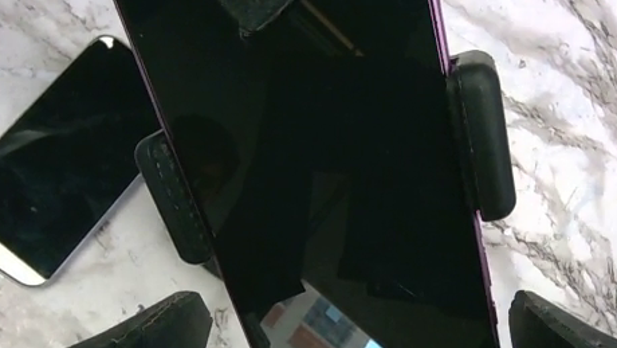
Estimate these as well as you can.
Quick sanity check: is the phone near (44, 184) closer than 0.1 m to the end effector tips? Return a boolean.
false
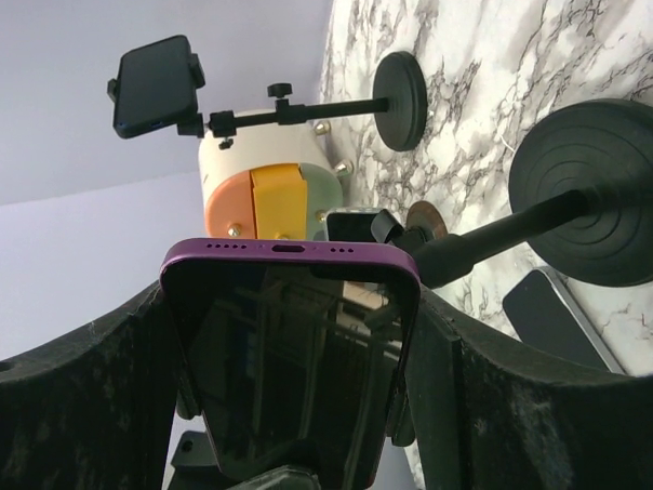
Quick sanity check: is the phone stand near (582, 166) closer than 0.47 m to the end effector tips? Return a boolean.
true
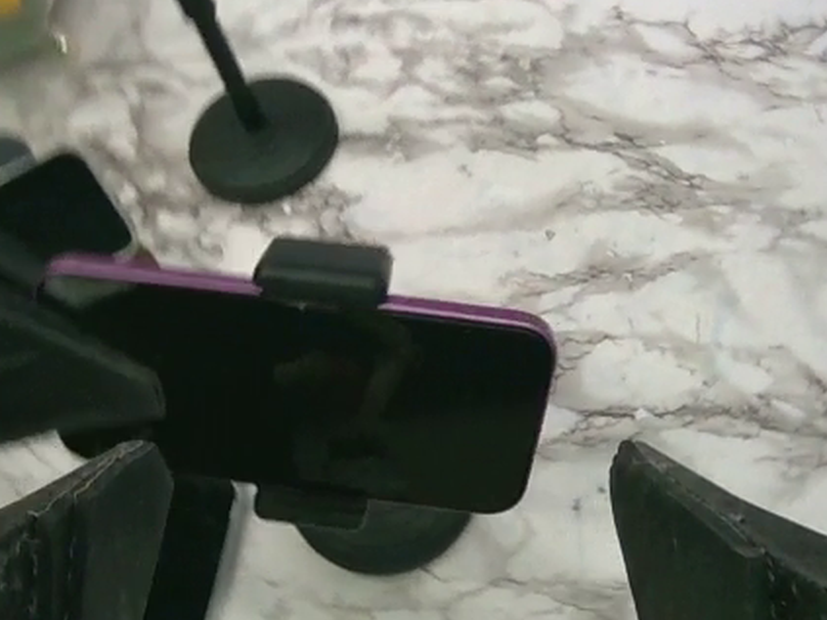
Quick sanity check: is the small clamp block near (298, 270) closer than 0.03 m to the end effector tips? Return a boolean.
false
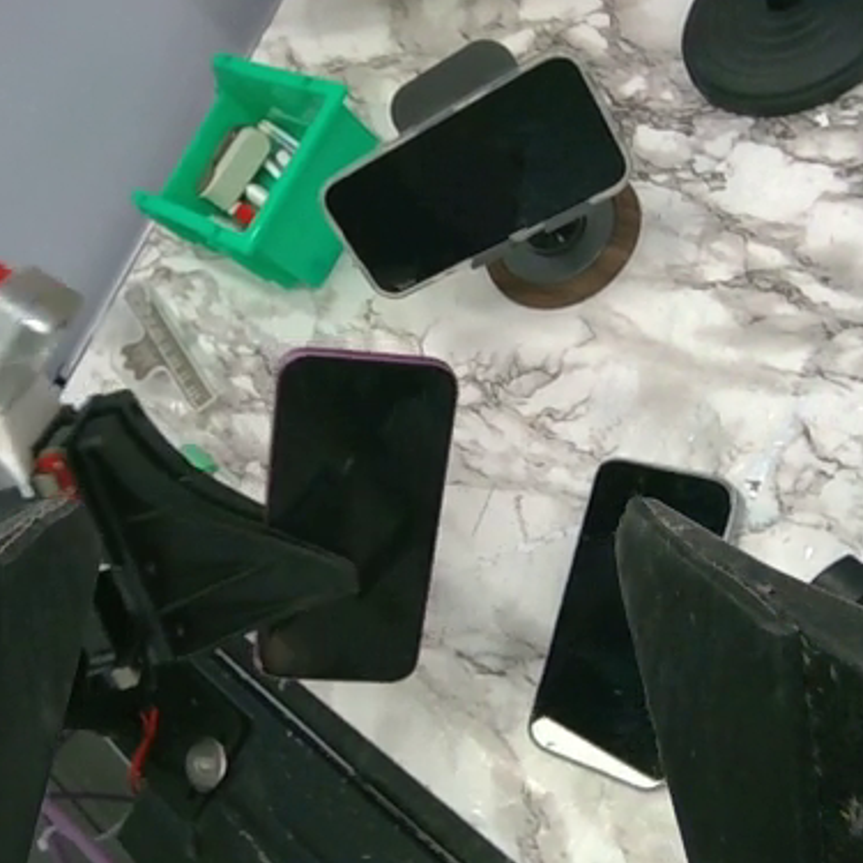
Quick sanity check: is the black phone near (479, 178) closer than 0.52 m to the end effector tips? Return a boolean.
true
